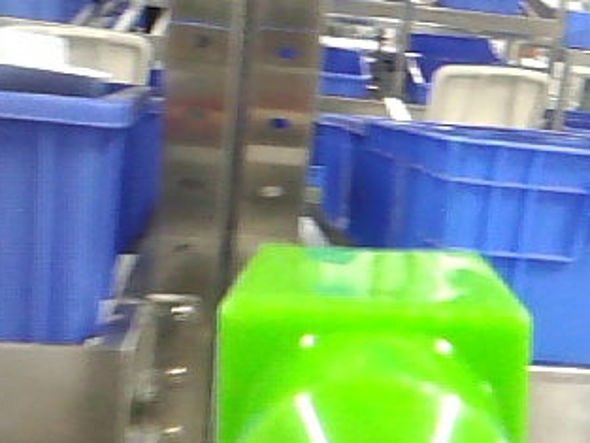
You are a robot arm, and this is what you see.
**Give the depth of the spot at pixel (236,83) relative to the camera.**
Approximately 63.6 cm.

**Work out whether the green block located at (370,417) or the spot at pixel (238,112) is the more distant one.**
Looks like the spot at pixel (238,112).

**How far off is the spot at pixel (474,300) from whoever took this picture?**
Estimated at 9.5 cm.

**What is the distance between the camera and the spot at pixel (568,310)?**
Looks like 64.6 cm.

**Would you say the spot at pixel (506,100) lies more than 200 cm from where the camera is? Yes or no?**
yes

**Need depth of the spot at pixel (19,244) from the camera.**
It's 54.6 cm away.

